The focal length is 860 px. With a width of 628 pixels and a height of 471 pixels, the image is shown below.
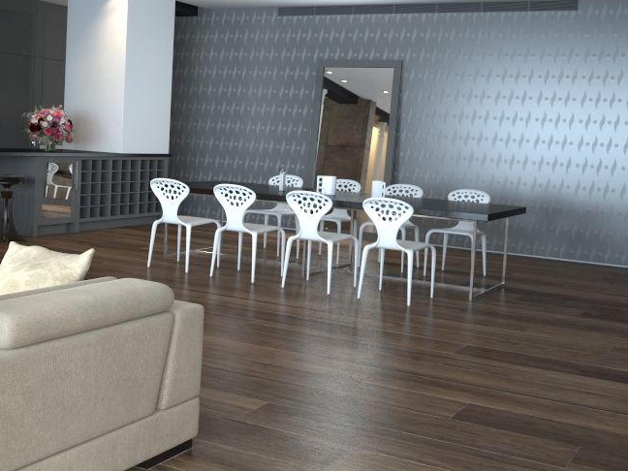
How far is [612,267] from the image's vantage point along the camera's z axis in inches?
375

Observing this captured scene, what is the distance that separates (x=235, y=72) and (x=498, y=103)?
378 centimetres

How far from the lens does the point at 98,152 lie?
34.3ft

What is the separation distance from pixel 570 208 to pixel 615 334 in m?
4.00

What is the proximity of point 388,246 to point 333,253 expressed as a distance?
273 centimetres

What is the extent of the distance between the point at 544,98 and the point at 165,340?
7640 millimetres

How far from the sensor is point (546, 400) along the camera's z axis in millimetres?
4440

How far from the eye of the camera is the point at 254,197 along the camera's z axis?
7.31 metres

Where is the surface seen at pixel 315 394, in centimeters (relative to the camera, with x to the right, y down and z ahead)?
(1, 79, 433)

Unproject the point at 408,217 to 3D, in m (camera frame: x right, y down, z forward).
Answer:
(0.73, -0.14, 6.67)

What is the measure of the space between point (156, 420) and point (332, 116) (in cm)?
821

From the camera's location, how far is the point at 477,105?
1029 cm

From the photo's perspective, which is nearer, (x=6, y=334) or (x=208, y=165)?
(x=6, y=334)

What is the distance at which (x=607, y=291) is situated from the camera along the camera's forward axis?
7935 mm

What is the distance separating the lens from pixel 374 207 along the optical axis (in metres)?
6.81

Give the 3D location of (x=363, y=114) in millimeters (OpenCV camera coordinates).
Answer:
(639, -1544, 10920)

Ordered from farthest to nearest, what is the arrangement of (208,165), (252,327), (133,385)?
(208,165), (252,327), (133,385)

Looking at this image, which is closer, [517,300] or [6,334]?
[6,334]

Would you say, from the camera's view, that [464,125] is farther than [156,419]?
Yes

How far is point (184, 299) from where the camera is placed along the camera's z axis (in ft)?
21.4

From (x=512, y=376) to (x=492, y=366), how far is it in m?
0.20

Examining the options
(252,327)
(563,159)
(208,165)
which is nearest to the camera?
(252,327)

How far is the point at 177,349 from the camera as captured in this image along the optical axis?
335cm
